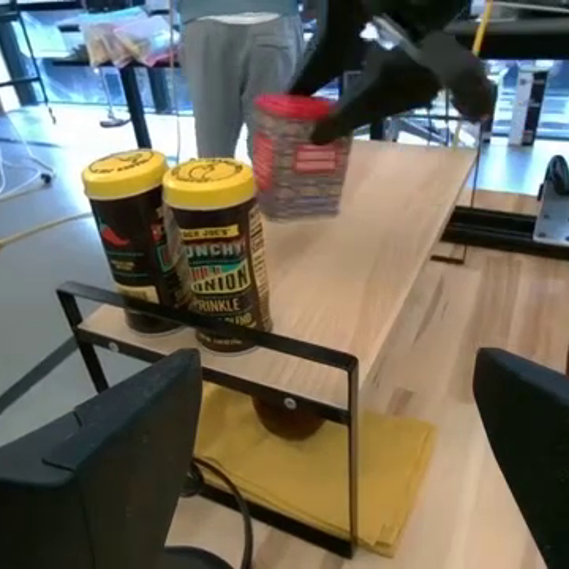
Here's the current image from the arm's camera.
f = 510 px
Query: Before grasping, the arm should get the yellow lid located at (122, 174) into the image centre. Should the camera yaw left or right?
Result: left
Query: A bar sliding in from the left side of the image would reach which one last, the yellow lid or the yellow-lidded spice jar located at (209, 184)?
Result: the yellow-lidded spice jar
